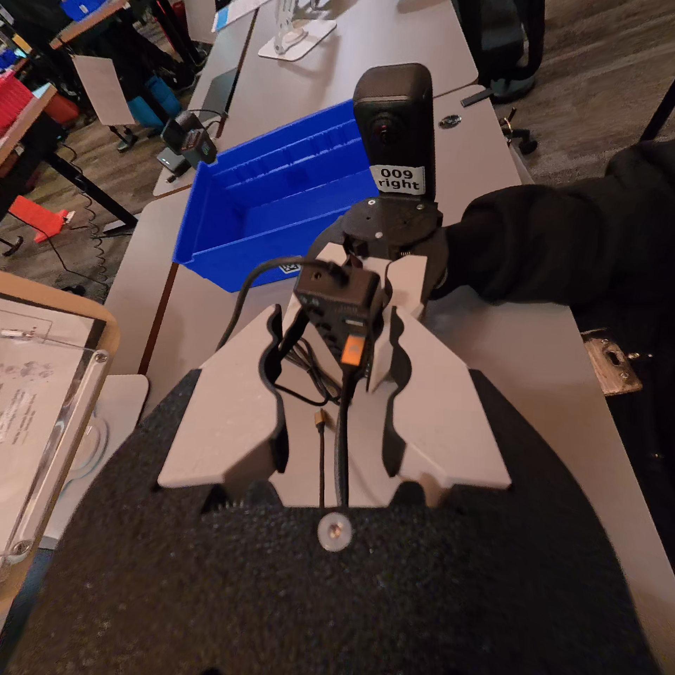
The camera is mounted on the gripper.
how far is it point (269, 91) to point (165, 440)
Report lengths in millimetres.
Around 958 mm.
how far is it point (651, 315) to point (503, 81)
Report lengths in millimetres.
Around 1713 mm.
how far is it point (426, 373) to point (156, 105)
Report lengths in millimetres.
Around 3618 mm.
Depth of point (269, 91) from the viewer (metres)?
0.741 m, roughly.
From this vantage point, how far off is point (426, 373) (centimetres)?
About 9.2 cm from the camera.
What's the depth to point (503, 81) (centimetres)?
I'd estimate 139.1 cm.
